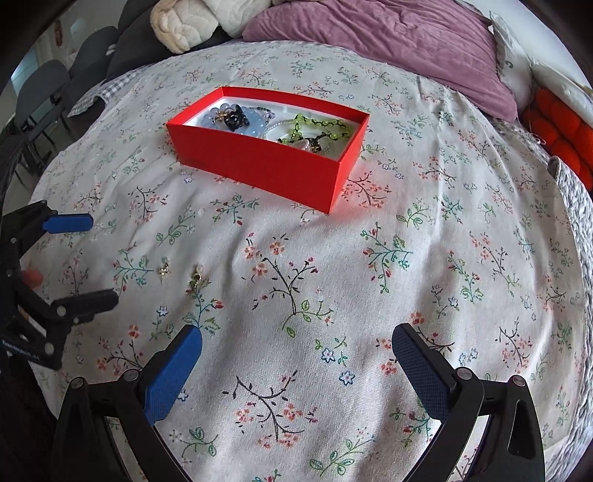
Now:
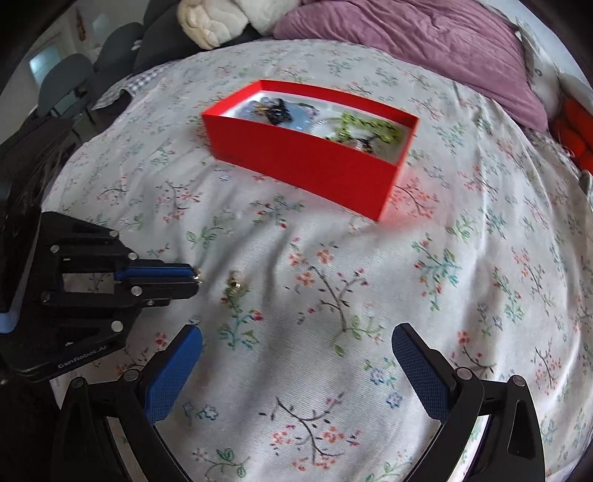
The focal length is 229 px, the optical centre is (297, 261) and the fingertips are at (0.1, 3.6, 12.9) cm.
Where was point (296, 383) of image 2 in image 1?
[253, 363]
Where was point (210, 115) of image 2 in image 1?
[174, 125]
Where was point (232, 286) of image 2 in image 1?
[195, 279]
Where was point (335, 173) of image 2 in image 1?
[286, 172]
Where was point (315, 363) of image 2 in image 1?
[269, 344]
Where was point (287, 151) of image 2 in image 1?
[242, 155]
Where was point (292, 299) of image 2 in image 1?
[248, 288]
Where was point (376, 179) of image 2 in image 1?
[322, 175]
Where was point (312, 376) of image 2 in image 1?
[267, 356]
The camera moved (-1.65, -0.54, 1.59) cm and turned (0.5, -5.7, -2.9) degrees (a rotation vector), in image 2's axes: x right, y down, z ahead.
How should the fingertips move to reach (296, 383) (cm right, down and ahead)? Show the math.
Same point in image 1: (253, 363)
Lens distortion: too large to triangulate
Estimated depth ≈ 11.2 cm
Right of the camera ≈ -0.1 cm
Down from the camera ≈ 6.7 cm
From the fingertips = (right, down, depth) − fingertips = (-0.1, 6.7, 11.2) − (0.1, 3.6, 12.9) = (-0.2, 3.1, -1.7) cm
Between the fingers? no
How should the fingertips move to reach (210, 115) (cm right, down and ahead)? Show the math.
Same point in image 1: (174, 125)
Lens distortion: too large to triangulate
Estimated depth ≈ 16.1 cm
Right of the camera ≈ -7.6 cm
Down from the camera ≈ -12.8 cm
From the fingertips = (right, down, depth) − fingertips = (-7.6, -12.8, 16.1) − (0.1, 3.6, 12.9) = (-7.7, -16.4, 3.2) cm
Between the fingers? no
